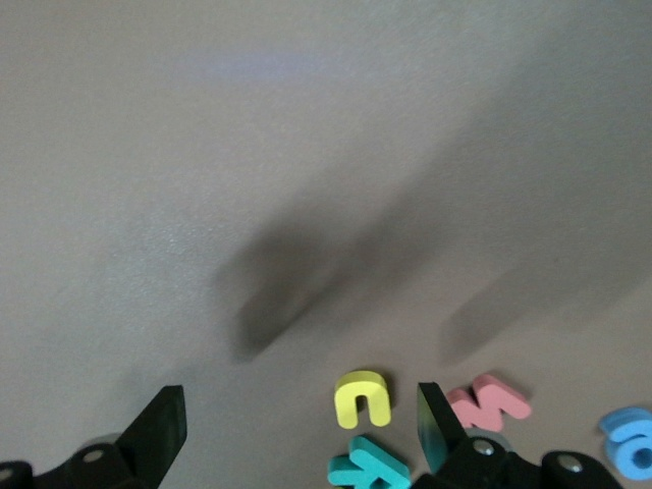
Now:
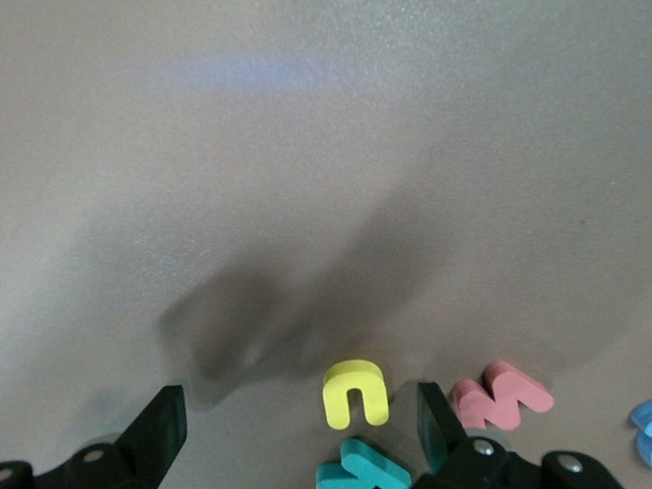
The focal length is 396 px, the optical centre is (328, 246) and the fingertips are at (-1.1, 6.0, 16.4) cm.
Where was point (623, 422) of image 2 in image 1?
[593, 429]
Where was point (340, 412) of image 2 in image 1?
[349, 414]
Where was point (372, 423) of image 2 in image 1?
[376, 424]
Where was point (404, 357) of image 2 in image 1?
[405, 369]
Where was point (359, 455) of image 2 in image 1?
[364, 451]
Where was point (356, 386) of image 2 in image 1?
[362, 393]
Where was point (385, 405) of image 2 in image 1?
[387, 410]
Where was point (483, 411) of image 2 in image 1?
[470, 416]
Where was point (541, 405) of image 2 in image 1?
[520, 413]
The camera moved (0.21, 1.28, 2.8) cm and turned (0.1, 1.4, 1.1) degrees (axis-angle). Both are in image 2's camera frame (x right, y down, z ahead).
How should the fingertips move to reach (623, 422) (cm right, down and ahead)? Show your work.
Match in image 1: (593, 429)
Lens distortion: small
Corrected for the turn = (593, 429) rotated by (-0.1, -1.4, -1.1) degrees = (583, 422)
Shift in x = 583 - 623 = -40 px
Pixels from centre = 583 - 328 = 255 px
Depth = (focal length * move right - pixels from centre * move ahead) / shift = (396 * 0.21 - 255 * 2.8) / (-40) = (83.16 - 714) / (-40) = -630.84 / (-40) = 15.8 cm
Right of the camera ~ 12.0 cm
Down from the camera ~ 7.1 cm
Offset = (right, down, depth) - fingertips = (12.0, 7.1, 15.8) - (-1.1, 6.0, 16.4) = (13.1, 1.1, -0.6) cm
Would closing now pinch that exact spot? no
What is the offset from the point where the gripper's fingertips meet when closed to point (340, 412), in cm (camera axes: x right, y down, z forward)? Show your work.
Match in image 1: (349, 414)
Lens distortion: small
Corrected for the turn = (349, 414) rotated by (-0.1, -1.4, -1.1) degrees = (343, 414)
Shift in x = 343 - 340 = 3 px, too small to triangulate
Estimated depth ~ 14.7 cm
Right of the camera = (x - centre x) * depth / focal length = (340 - 328) * 14.7 / 396 = 0.4 cm
Down from the camera = (y - centre y) * depth / focal length = (412 - 246) * 14.7 / 396 = 6.2 cm
Offset = (right, down, depth) - fingertips = (0.4, 6.2, 14.7) - (-1.1, 6.0, 16.4) = (1.5, 0.2, -1.7) cm
Would closing now pinch that exact spot? yes
